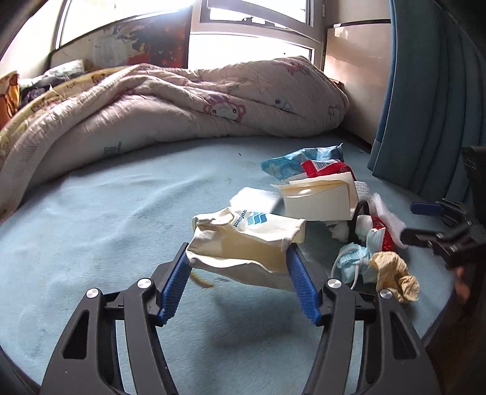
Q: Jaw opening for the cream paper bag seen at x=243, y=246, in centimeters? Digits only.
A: 5.4
